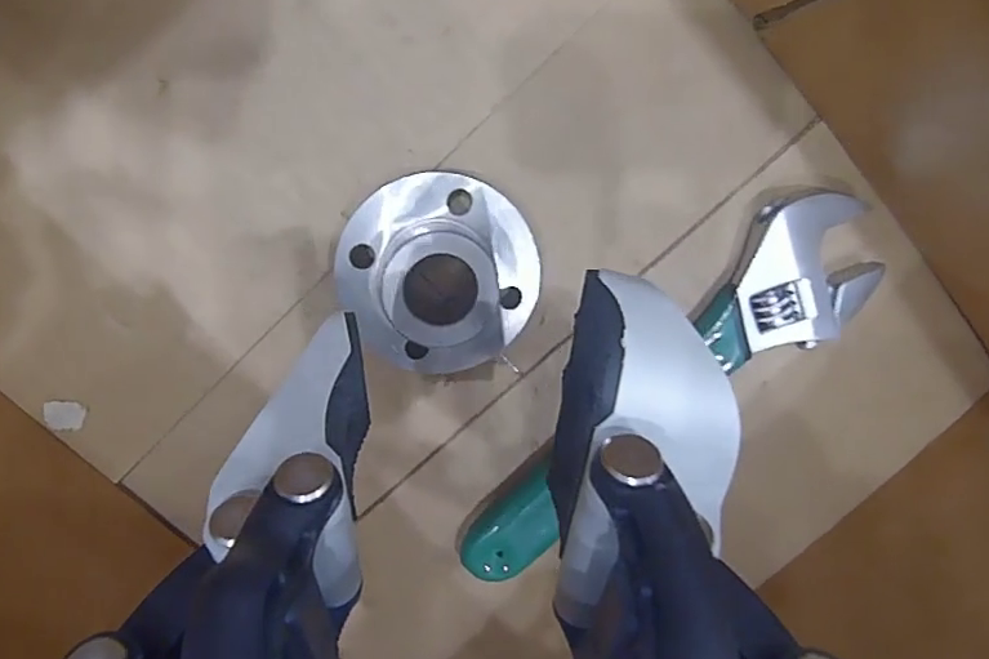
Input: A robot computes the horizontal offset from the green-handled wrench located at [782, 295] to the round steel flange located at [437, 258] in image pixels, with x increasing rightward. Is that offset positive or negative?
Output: Negative
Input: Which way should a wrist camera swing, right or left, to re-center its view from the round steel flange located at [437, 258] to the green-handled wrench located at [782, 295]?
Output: Right
